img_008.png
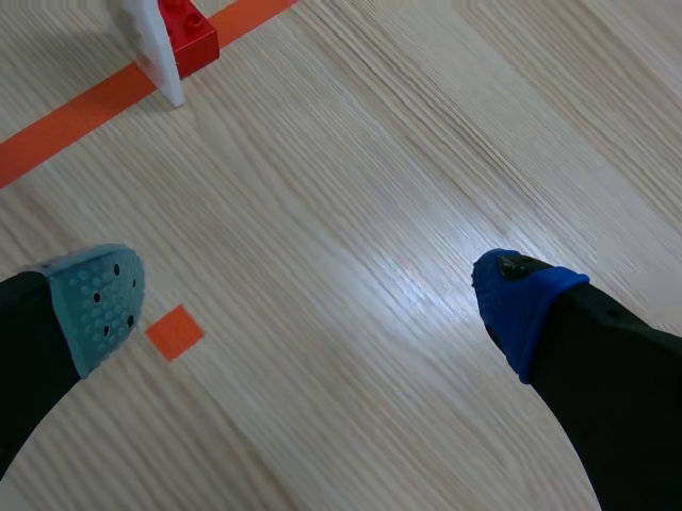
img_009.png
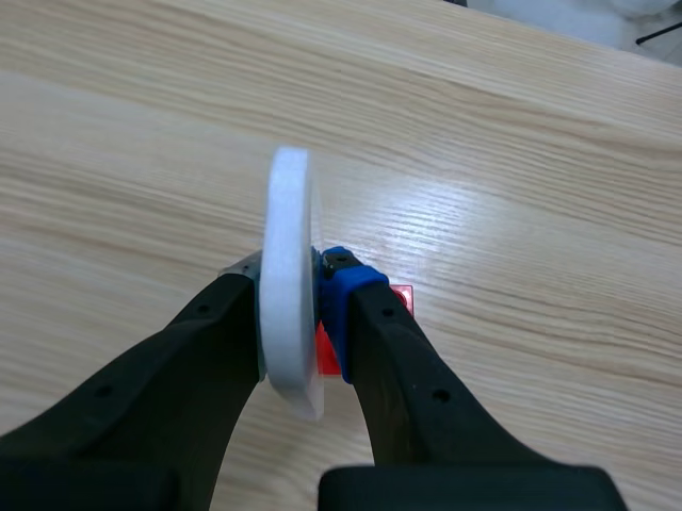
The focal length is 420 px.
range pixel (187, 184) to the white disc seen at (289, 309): 160 millimetres
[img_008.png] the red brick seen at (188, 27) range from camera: 205 millimetres
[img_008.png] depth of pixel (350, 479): 191 millimetres
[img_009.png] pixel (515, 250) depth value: 237 millimetres
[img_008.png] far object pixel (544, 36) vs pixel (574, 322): pixel (544, 36)
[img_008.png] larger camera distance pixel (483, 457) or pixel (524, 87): pixel (524, 87)
